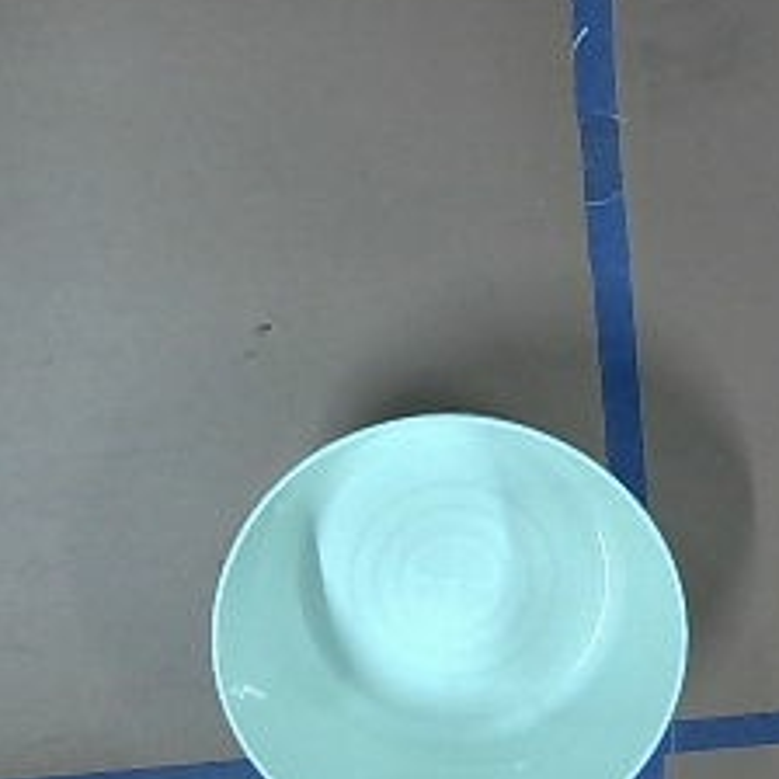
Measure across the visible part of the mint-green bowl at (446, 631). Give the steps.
True size ≈ 12.1 cm
Edge pixels: (210, 638), (690, 638)
Size in the image = 690 - 210 = 480 px
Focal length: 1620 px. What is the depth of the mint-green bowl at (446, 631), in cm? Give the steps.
Depth = focal length * true size / size in the image = 1620 * 12.1 / 480 = 40.8 cm
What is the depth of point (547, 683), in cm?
45.3
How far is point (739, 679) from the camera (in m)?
0.456
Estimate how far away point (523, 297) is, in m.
0.429
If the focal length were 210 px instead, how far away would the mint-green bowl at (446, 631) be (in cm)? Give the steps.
Depth = focal length * true size / size in the image = 210 * 12.1 / 480 = 5.3 cm
